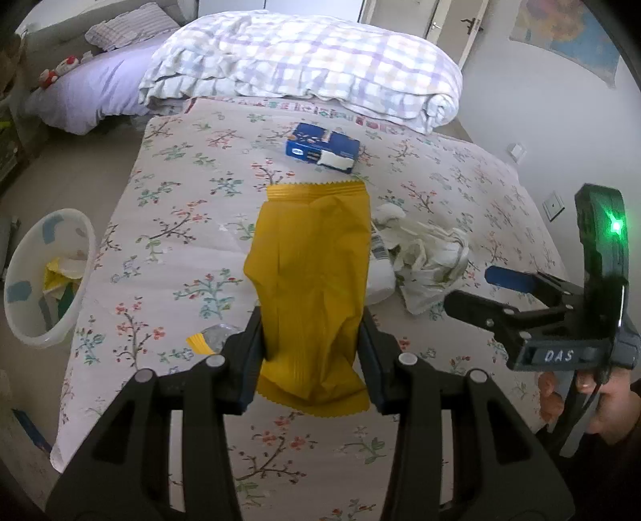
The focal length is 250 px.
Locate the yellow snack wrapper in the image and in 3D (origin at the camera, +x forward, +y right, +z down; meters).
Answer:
[313,280], at (0.105, 0.001, 0.012)

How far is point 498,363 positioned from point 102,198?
103.3 centimetres

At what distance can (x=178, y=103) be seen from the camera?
45.3 cm

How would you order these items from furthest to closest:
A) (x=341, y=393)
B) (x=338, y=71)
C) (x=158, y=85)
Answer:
(x=158, y=85)
(x=338, y=71)
(x=341, y=393)

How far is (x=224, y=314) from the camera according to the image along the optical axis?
18.0 centimetres

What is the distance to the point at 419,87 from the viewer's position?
1.066 feet

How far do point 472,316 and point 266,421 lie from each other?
6.05 inches

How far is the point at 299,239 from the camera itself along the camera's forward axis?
107 mm

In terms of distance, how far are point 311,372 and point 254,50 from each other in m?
0.522

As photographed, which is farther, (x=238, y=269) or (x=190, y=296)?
(x=238, y=269)

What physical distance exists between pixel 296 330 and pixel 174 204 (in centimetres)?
21.1

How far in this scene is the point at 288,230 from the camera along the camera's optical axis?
0.351ft

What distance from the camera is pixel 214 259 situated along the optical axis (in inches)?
8.09

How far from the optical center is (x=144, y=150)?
0.930ft

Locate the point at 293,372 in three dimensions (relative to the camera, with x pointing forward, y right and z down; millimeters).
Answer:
(95, -8, 50)

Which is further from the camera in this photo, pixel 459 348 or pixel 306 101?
pixel 306 101

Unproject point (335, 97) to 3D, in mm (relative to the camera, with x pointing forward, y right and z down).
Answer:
(349, 39, -256)

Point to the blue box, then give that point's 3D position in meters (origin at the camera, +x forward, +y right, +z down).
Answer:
(322, 150), at (0.290, 0.014, -0.127)

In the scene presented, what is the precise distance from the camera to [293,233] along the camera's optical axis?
0.351 ft
